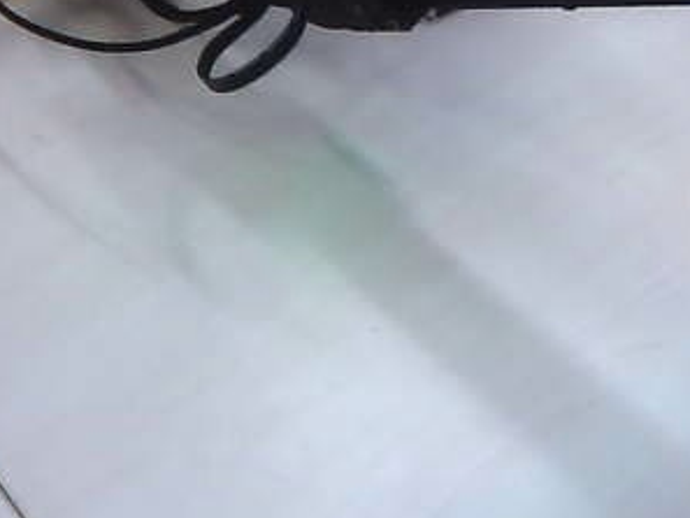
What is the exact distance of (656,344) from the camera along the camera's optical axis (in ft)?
1.61

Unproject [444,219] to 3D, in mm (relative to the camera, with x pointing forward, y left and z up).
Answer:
(521, -50, 20)

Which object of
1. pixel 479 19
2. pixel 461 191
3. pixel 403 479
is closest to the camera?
pixel 403 479

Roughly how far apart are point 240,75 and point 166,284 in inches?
4.02

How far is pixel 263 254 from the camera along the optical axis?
49.8cm

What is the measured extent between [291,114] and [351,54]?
0.184ft

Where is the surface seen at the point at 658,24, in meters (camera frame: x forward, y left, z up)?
(0.619, -0.188, 0.141)

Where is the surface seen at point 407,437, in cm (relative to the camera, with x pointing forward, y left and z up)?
(45.3, -2.7, -7.7)

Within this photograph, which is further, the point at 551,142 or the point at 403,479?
the point at 551,142

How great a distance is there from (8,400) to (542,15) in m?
0.36

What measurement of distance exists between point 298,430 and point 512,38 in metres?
0.27

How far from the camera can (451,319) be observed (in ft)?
1.60

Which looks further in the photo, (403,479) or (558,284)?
(558,284)

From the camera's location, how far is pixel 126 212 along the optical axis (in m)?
0.50

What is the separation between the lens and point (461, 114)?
1.839ft

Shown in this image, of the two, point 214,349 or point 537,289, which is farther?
point 537,289

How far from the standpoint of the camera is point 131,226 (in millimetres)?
499

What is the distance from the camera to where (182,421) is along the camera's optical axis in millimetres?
447

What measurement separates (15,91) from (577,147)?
0.942 ft

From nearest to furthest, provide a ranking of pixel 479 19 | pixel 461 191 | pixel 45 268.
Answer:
pixel 45 268
pixel 461 191
pixel 479 19

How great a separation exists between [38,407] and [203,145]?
0.508 ft

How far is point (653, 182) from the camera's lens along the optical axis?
549mm

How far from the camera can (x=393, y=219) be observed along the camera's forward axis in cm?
51.8
